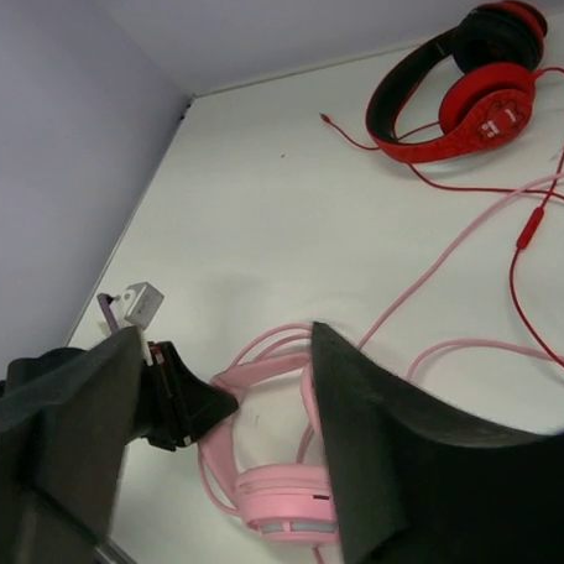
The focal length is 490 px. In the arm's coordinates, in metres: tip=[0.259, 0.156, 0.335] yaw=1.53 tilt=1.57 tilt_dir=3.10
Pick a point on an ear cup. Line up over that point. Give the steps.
Ear cup: pixel (500, 76)
Where the gripper would land: (500, 524)
Gap right in the image ≈ 0.134 m
Gap up in the image ≈ 0.325 m
Image right, in the arm's axes = (cos(yaw), sin(yaw)) = (cos(1.53), sin(1.53)) = (0.041, 0.999)
Image up, in the arm's axes = (-sin(yaw), cos(yaw)) = (-0.999, 0.041)
Move = gap right · image right + gap up · image up = 0.134 · (0.041, 0.999) + 0.325 · (-0.999, 0.041) = (-0.319, 0.147) m
Goal = tip + move = (0.259, 0.156) + (-0.319, 0.147) = (-0.060, 0.303) m
Distance to move = √((-0.319)² + 0.147²) = 0.351 m
Lined up to begin with (within 0.02 m)? 0.351 ≥ 0.02, so no
